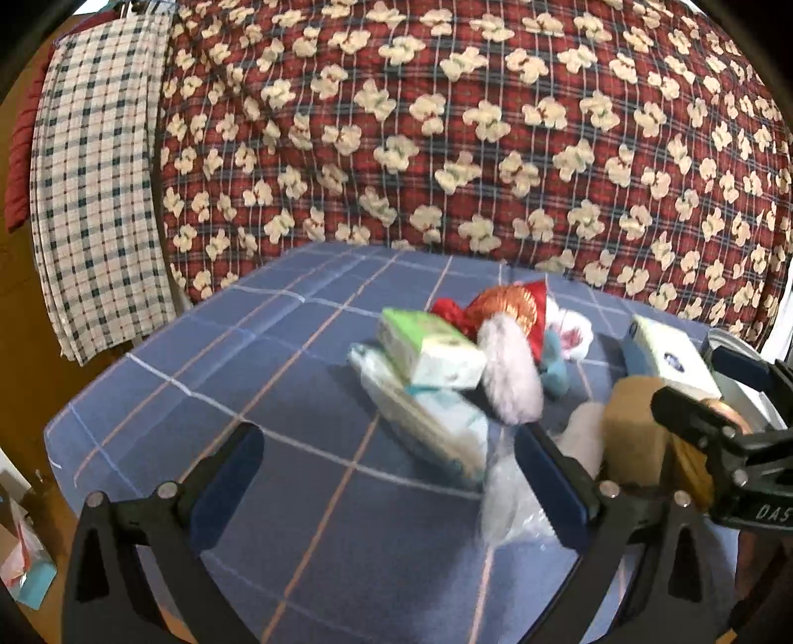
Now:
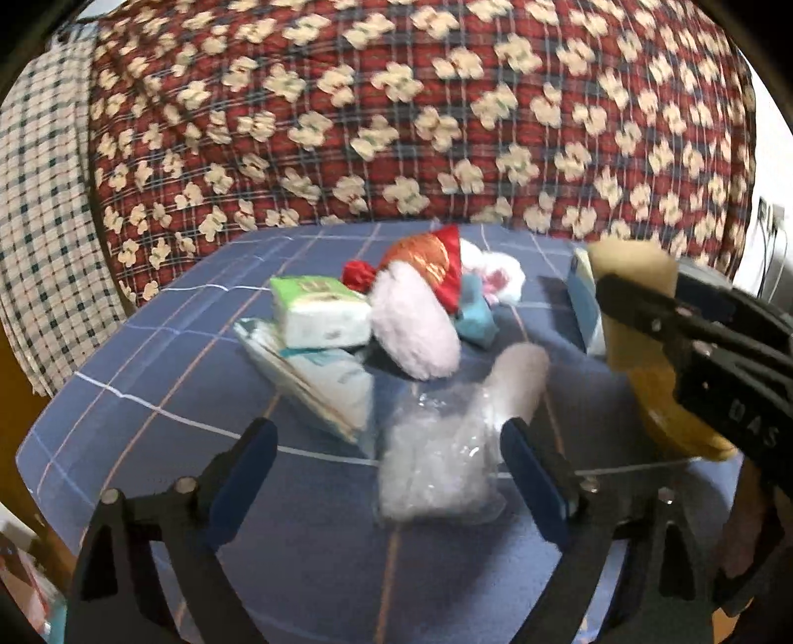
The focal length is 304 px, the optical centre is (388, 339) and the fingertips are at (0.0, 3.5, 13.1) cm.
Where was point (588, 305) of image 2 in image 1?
[643, 373]
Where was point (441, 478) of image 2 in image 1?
[537, 514]
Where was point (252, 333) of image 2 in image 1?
[365, 361]
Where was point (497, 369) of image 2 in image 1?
[574, 424]
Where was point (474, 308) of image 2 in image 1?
[555, 364]
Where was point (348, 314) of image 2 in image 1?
[467, 360]
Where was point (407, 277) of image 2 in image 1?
[515, 333]
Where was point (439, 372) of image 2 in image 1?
[527, 419]
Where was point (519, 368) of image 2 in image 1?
[594, 425]
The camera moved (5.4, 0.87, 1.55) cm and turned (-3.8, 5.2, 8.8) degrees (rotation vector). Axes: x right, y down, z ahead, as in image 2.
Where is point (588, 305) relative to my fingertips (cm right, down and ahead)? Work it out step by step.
Same point in image 1: (643, 373)
Lens distortion: too large to triangulate
Depth ≈ 22.1 cm
Right of the camera ≈ 17.3 cm
Down from the camera ≈ -2.9 cm
Offset = (right, down, depth) - fingertips = (17.3, -2.9, 22.1) - (0.0, 3.5, 13.1) = (17.3, -6.4, 9.0) cm
Would the fingertips close on that exact spot? no
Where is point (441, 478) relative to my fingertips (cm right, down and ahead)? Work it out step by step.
Same point in image 1: (537, 514)
Lens distortion: too large to triangulate
Depth ≈ 12.0 cm
Right of the camera ≈ 2.3 cm
Down from the camera ≈ 6.0 cm
Offset = (right, down, depth) - fingertips = (2.3, 6.0, 12.0) - (0.0, 3.5, 13.1) = (2.3, 2.5, -1.1) cm
Would the fingertips close on that exact spot? no
